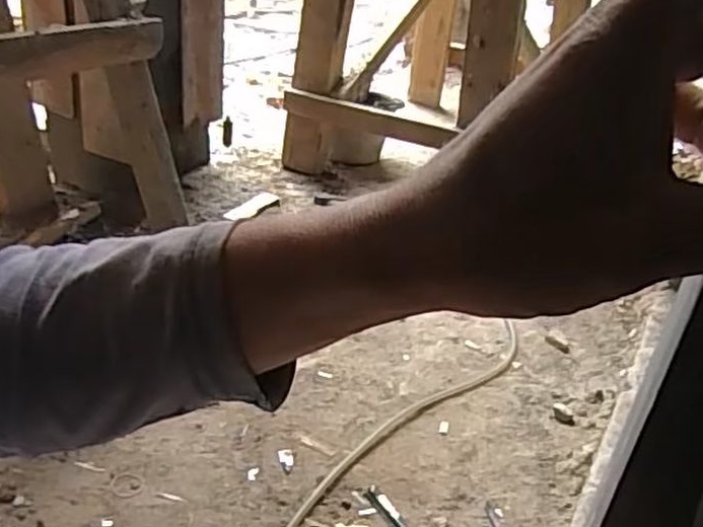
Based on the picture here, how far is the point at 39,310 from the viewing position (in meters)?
0.291

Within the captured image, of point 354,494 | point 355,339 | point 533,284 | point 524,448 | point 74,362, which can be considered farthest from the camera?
point 355,339

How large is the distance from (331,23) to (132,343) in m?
1.685

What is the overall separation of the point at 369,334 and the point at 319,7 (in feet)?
3.045

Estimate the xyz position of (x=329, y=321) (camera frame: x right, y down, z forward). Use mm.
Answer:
(-7, 20, 245)

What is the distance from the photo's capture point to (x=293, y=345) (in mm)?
259

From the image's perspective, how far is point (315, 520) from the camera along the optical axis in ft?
2.960

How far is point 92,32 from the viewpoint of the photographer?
0.908 meters

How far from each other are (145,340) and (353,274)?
98 millimetres

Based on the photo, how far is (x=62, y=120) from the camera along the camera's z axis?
1696 mm

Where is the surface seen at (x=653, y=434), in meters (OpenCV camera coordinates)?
(0.109, 0.062, 0.254)

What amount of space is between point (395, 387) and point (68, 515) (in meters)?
0.527

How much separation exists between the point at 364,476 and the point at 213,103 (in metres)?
1.127

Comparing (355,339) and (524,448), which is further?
(355,339)

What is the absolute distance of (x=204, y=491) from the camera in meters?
0.914

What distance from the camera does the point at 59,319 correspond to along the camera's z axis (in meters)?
0.286

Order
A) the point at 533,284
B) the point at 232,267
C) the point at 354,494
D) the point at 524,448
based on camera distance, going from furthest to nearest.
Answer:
the point at 524,448 > the point at 354,494 > the point at 232,267 > the point at 533,284

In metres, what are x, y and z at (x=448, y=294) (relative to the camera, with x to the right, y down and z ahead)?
(0.030, 0.010, 0.220)

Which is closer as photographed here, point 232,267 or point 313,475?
point 232,267

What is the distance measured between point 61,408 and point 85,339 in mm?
35

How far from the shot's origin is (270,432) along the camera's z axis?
1041mm

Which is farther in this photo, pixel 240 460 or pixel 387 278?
pixel 240 460

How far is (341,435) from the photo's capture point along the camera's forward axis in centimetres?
105.7
